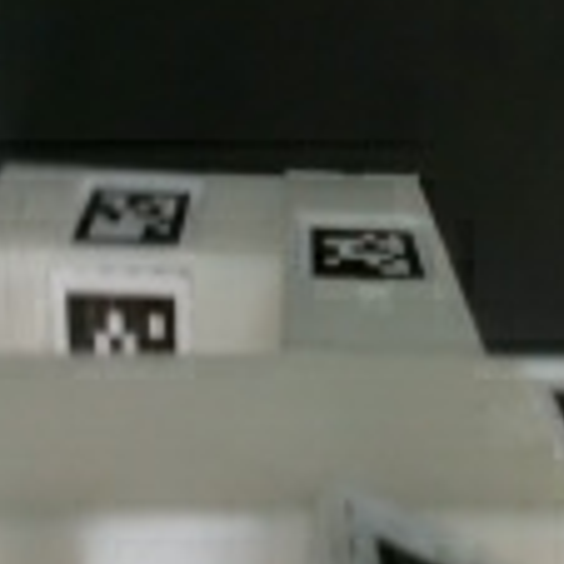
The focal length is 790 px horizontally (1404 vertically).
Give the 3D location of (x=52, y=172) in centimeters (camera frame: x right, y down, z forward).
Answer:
(-4.9, -1.3, 17.5)

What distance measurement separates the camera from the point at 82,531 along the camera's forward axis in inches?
3.36

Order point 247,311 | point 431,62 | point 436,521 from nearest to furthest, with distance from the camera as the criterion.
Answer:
point 436,521 → point 247,311 → point 431,62

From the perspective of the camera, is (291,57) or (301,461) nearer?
(301,461)

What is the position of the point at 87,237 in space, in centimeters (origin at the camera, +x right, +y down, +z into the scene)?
(-3.7, -0.5, 15.5)

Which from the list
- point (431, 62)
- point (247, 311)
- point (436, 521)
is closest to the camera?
point (436, 521)

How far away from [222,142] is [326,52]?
0.03 metres

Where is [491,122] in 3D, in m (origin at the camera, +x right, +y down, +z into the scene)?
(0.047, -0.020, 0.174)

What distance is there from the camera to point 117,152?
178 millimetres

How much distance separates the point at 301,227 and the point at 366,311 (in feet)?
0.09

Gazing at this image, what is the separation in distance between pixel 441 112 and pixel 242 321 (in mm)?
55

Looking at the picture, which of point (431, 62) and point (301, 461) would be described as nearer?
point (301, 461)

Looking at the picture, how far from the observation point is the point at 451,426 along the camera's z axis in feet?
0.32

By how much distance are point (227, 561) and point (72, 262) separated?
0.07m

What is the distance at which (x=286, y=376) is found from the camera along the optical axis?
0.10 metres

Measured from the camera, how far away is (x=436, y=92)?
174mm

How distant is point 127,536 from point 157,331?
0.224 ft

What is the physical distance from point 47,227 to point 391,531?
97mm

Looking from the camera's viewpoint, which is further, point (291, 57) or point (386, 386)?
point (291, 57)

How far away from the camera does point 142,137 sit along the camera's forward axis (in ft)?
0.58

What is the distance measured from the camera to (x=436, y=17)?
0.17 metres

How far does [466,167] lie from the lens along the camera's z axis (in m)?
0.18

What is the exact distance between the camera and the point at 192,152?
6.99 inches
